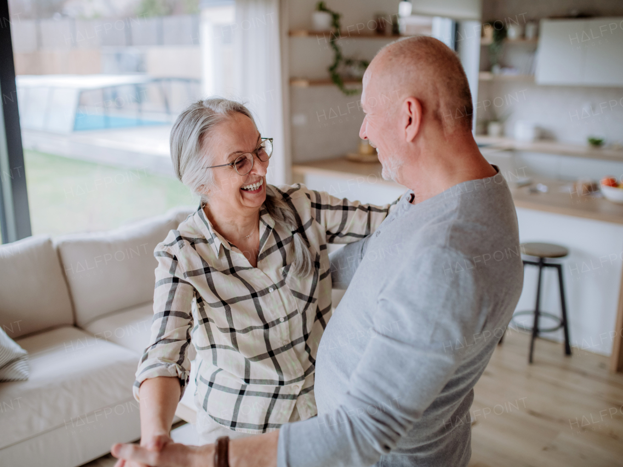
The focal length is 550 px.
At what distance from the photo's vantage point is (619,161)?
4938 mm

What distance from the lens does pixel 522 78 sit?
19.2ft

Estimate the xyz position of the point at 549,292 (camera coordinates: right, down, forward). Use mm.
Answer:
(1505, 374, 3469)

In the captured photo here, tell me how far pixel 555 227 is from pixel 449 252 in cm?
288

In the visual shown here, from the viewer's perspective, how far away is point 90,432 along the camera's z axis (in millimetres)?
2268

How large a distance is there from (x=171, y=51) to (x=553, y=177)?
148 inches

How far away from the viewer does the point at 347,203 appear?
1.47 m

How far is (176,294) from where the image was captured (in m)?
1.15

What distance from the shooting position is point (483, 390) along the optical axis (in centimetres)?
288

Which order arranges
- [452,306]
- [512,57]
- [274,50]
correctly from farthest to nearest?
[512,57] → [274,50] → [452,306]

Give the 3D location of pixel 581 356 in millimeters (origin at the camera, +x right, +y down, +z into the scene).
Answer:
(1607, 730, 3267)

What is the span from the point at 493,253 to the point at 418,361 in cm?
20

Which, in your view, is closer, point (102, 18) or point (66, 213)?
point (102, 18)

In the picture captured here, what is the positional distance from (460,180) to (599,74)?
5.11 metres

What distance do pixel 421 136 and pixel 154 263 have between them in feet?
7.83

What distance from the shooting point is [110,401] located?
91.4 inches

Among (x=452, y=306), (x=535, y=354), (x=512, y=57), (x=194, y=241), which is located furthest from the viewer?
(x=512, y=57)

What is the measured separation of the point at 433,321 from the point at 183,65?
412 cm

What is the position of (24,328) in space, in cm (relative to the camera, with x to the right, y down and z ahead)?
(-138, 46, 266)

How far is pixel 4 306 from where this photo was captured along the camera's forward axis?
2.56 meters

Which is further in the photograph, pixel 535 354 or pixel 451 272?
pixel 535 354

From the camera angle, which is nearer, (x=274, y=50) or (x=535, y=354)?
(x=535, y=354)

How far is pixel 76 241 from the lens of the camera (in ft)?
9.45
